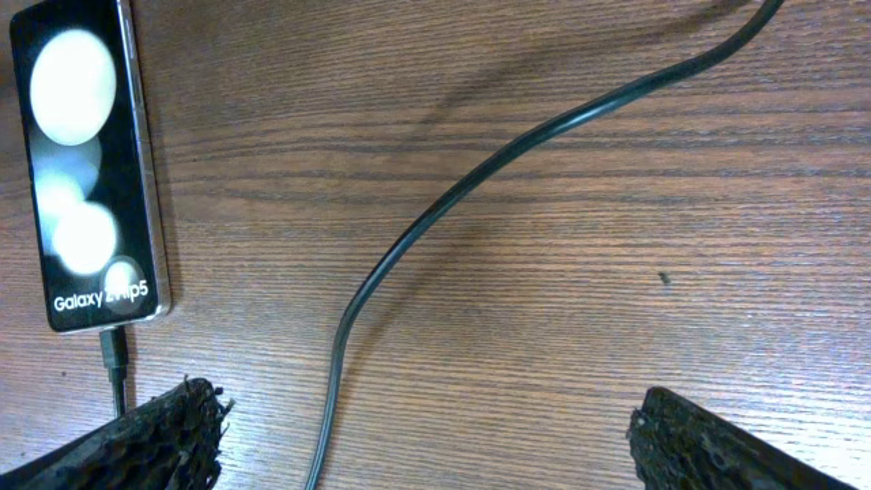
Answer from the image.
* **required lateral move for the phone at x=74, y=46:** Left.
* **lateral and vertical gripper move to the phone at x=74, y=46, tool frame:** 7.0 inches to the left, 2.7 inches up.
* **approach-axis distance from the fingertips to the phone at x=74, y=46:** 6.5 inches.
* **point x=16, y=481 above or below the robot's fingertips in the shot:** Below.
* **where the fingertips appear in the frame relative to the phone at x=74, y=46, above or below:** Below.
